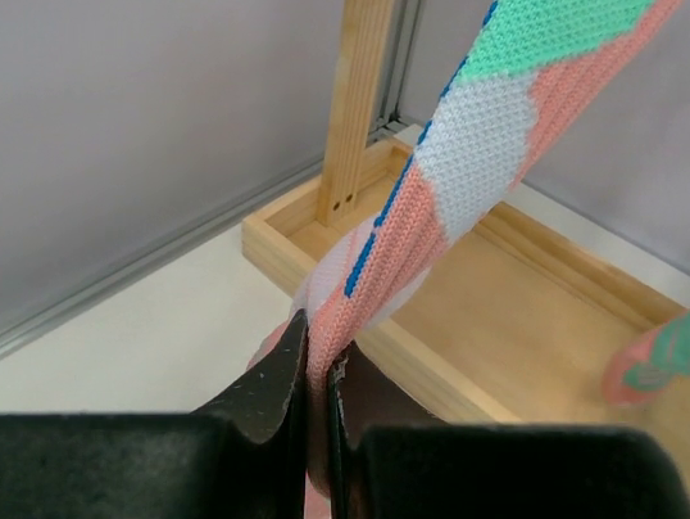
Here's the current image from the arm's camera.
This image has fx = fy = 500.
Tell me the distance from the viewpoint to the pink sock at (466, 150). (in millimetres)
about 89 mm

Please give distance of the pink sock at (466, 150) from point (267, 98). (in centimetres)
about 53.3 cm

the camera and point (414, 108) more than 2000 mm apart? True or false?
false

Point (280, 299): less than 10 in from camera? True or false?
false

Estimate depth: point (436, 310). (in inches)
about 19.6 in

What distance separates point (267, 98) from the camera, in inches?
about 22.9 in

